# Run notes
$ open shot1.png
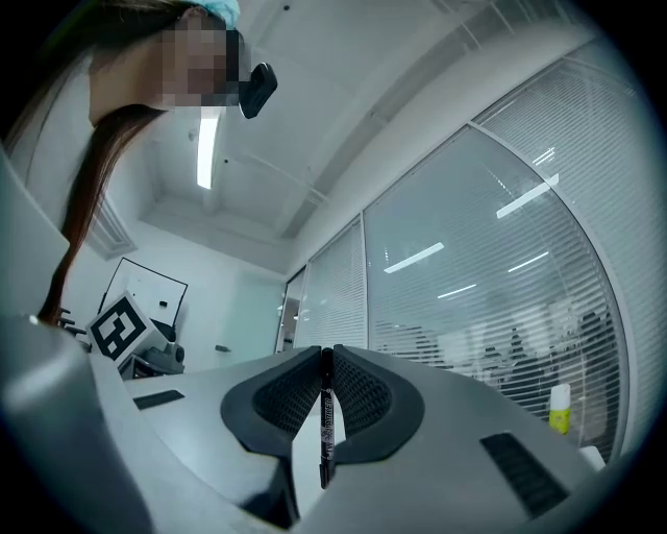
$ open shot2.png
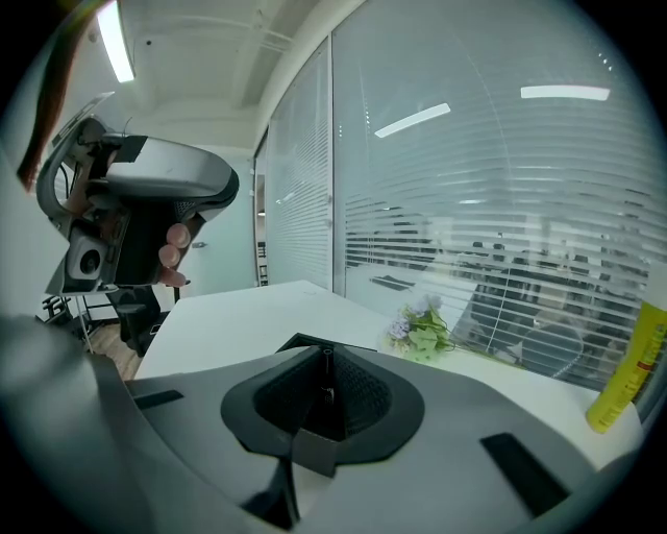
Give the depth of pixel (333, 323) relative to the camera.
0.42 m

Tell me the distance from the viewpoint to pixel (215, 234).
1.86 m

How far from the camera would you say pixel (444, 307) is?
0.32 m

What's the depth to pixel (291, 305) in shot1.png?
2.66 m

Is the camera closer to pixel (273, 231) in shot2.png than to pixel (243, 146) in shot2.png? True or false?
true

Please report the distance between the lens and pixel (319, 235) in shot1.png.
2.09 m

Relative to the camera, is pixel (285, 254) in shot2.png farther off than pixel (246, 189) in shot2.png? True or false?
false

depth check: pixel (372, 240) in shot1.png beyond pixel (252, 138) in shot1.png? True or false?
false

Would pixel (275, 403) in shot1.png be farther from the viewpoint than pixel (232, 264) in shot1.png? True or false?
false

